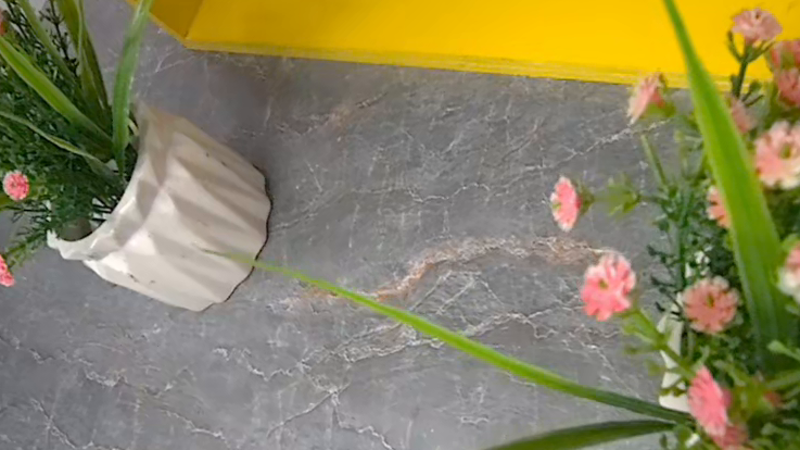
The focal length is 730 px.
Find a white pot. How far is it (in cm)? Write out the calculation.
Location: (190, 212)
Opposite edges: (125, 287), (224, 146)
Apparent span = sqrt((224 - 125)**2 + (287 - 146)**2) = 172 px
True span ~ 8.5 cm
Depth = focal length * true span / apparent span = 730 * 8.5 / 172 = 36.1 cm
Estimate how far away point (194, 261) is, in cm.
38.0
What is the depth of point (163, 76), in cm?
51.1
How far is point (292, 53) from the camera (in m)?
0.441
